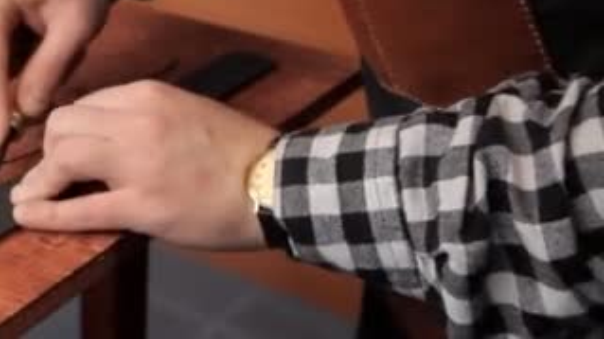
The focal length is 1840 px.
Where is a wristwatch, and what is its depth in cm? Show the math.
Position in the image: (266, 196)
Opposite edges: (264, 152), (271, 247)
Size in the image = √((271 − 264)² + (247 − 152)²) = 95 px
True size ≈ 5.0 cm
Distance = focal length × true size ÷ size in the image = 1840 × 5.0 ÷ 95 = 96.8 cm
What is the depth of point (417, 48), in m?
1.086
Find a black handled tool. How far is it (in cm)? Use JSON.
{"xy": [17, 120], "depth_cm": 107.4}
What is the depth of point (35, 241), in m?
0.963
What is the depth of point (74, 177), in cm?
99.3
